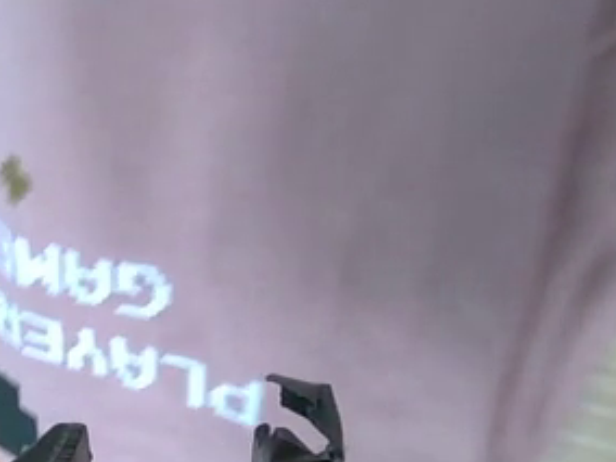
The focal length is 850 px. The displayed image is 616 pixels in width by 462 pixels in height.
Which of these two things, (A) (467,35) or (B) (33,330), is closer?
(A) (467,35)

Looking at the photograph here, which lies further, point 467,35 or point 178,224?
point 178,224

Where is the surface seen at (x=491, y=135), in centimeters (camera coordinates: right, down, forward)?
(2.9, -1.5, 14.6)

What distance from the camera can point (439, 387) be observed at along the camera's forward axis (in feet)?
0.548

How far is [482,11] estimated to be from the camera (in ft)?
0.462

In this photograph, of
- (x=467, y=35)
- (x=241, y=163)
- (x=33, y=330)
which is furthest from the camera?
(x=33, y=330)

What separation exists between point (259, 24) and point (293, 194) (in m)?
0.031

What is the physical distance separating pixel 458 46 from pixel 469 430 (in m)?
0.073

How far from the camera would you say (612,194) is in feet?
0.493

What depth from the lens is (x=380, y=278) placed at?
16.2cm

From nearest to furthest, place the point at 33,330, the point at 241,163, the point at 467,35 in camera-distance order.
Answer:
the point at 467,35
the point at 241,163
the point at 33,330

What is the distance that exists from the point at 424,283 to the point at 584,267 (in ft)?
0.091

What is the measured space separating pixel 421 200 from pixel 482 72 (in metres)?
0.024

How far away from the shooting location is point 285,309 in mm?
173

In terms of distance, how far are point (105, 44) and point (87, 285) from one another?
0.055 meters

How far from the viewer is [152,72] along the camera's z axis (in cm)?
16.5

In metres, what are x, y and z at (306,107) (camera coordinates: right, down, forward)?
(-0.001, -0.022, 0.156)

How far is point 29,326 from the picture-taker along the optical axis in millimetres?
205

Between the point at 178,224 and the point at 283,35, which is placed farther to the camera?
the point at 178,224

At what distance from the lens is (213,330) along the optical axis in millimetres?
182

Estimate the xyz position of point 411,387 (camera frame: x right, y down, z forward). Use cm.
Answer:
(2.0, 3.1, 16.9)

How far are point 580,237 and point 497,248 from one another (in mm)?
13

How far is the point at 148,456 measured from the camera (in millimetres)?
206
